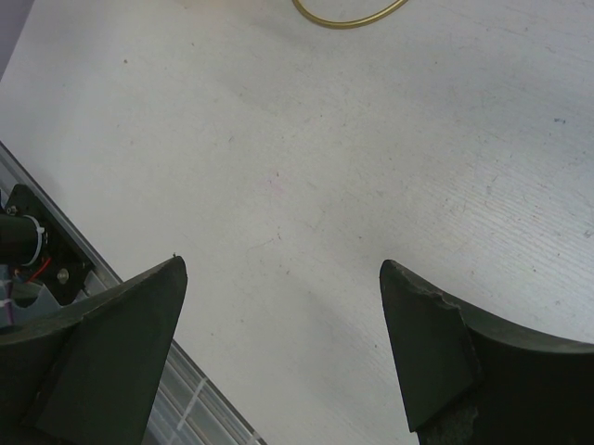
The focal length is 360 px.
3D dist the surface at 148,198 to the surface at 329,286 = 23.3 cm
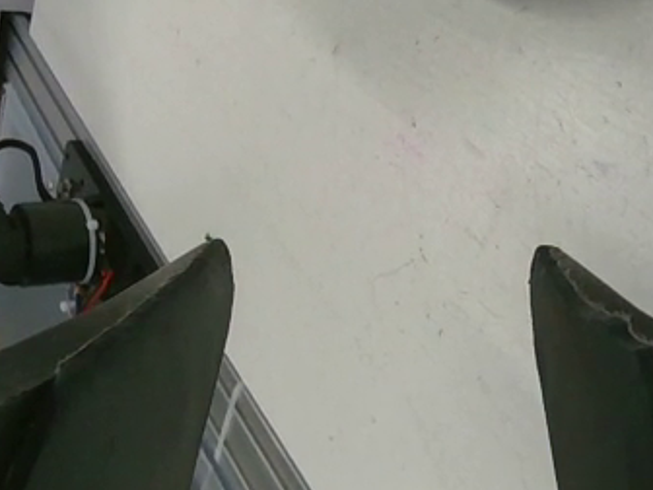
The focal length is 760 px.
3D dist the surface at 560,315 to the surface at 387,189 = 23.0 cm
